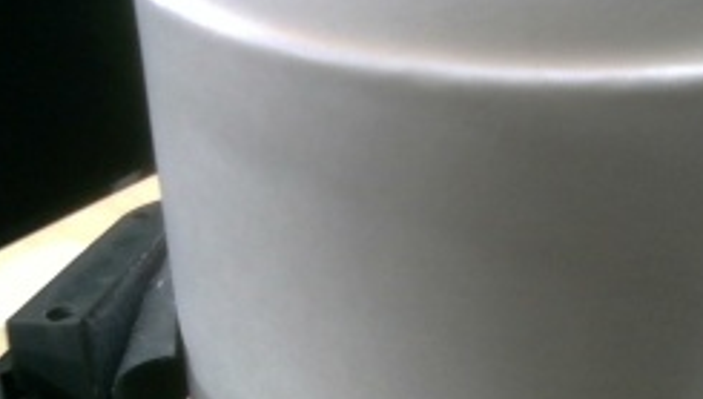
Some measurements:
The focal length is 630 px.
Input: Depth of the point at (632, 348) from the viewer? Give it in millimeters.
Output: Around 49 mm
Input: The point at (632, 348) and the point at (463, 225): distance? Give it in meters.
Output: Around 0.019 m
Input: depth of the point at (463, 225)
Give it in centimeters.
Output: Around 4.3 cm
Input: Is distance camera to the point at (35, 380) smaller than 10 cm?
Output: Yes
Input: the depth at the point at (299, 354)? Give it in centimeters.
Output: Around 5.4 cm
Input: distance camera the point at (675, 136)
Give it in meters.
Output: Around 0.040 m
